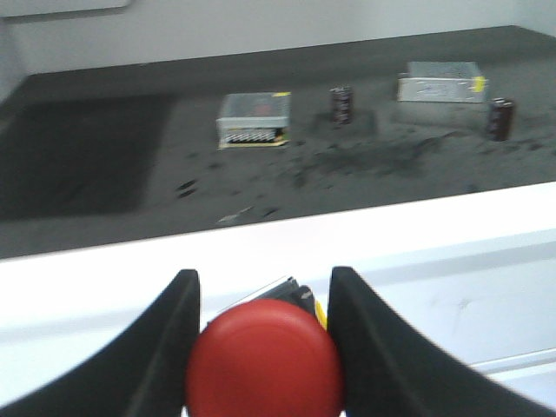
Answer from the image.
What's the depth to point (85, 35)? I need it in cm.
Roughly 97.2 centimetres
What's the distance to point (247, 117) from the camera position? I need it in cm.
Roughly 59.6 centimetres
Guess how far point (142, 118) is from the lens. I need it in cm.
Roughly 72.1 centimetres
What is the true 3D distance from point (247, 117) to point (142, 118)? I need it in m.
Roughly 0.222 metres
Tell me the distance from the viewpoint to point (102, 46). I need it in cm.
Roughly 99.2 centimetres
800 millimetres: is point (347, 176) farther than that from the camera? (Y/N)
N
